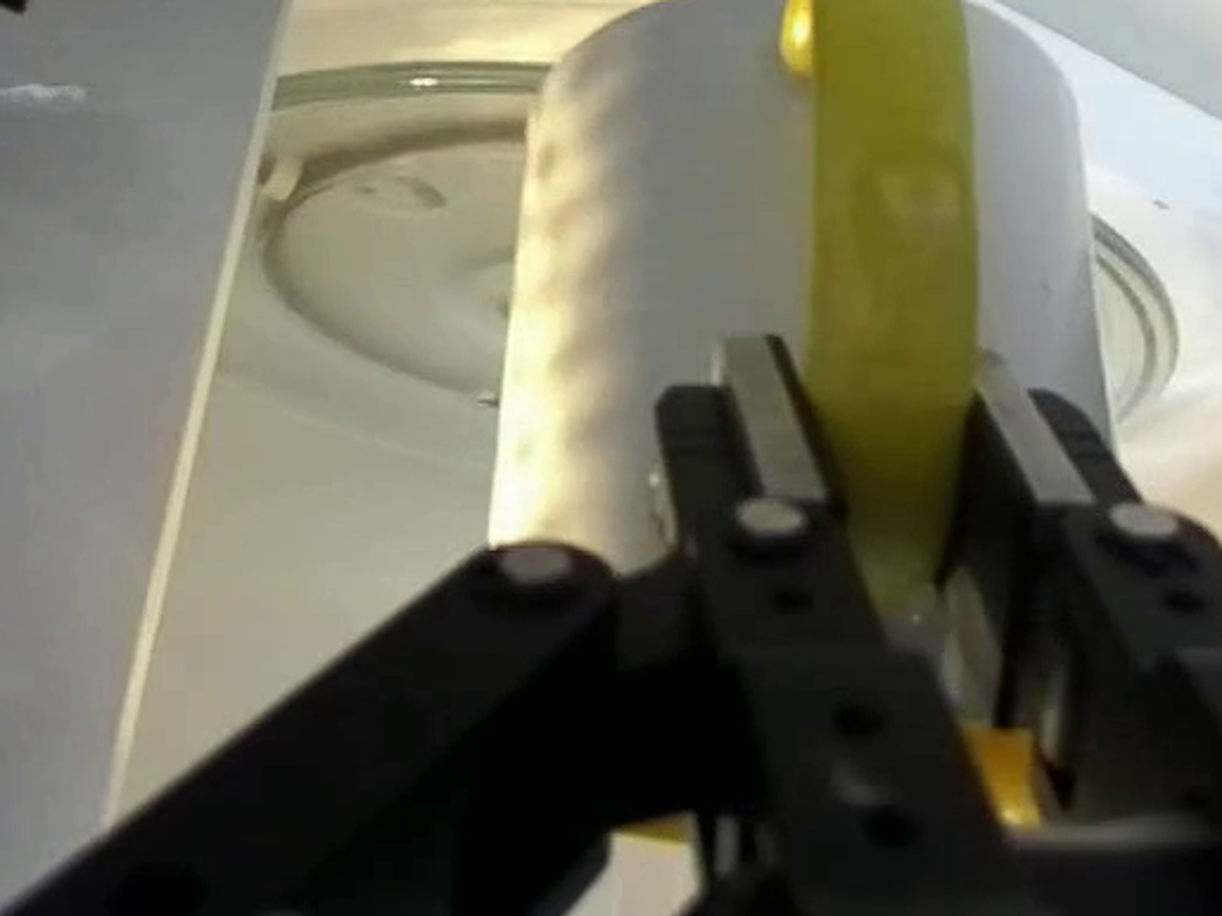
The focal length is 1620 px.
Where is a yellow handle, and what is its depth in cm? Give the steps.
Location: (876, 1)
Edge pixels: (809, 269), (975, 257)
Size in pixels = √((975 - 809)² + (269 - 257)²) = 166 px
Actual size ≈ 1.6 cm
Depth = focal length × actual size / size in pixels = 1620 × 1.6 / 166 = 15.6 cm
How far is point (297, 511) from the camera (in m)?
0.497
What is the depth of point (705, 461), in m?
0.145
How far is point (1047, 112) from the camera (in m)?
0.192
